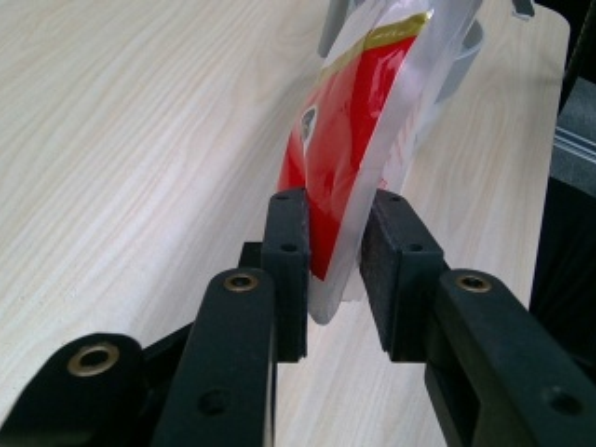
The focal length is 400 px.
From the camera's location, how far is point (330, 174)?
0.104 meters

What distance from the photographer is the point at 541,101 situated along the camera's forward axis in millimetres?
371

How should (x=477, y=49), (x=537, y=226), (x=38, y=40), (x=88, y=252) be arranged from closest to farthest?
(x=477, y=49) < (x=88, y=252) < (x=537, y=226) < (x=38, y=40)

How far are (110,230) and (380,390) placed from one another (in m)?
0.194

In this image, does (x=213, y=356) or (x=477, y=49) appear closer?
(x=213, y=356)

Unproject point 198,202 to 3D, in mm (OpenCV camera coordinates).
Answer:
(-68, -15, 277)

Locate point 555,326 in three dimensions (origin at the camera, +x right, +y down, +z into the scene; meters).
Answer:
(0.227, 0.091, 0.347)

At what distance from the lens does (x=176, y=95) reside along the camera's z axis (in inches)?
12.60

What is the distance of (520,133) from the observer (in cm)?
34.8

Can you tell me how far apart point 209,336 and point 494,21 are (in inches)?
19.00

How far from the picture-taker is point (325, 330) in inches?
9.70

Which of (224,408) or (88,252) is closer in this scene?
(224,408)

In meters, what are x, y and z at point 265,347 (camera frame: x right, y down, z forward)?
(-0.005, 0.019, 0.061)

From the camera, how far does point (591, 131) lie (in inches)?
48.64

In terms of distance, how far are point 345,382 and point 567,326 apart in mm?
238

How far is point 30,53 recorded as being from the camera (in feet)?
1.059

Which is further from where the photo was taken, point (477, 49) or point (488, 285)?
point (477, 49)

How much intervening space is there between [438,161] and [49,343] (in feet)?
0.958

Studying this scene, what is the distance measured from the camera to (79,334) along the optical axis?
228mm

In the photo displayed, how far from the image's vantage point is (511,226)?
0.983 ft

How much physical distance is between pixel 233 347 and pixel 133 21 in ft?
1.243

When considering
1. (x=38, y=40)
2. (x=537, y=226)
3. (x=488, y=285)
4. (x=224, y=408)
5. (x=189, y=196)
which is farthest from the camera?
(x=38, y=40)

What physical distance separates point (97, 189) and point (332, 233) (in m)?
0.225
